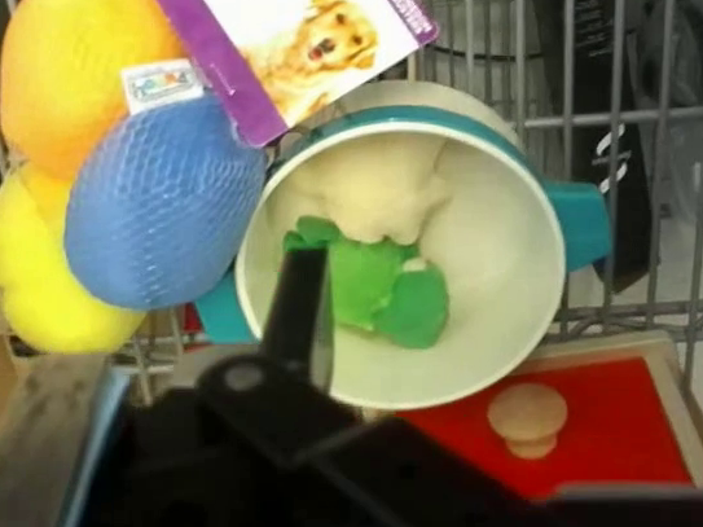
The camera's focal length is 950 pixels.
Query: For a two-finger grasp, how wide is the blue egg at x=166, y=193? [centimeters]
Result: 5.7 centimeters
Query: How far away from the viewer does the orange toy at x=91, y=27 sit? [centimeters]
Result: 31.6 centimeters
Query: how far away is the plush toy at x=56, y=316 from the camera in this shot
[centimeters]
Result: 35.3 centimeters
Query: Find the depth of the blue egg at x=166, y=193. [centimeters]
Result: 30.5 centimeters
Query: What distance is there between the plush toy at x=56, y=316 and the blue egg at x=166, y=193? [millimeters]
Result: 86 millimeters
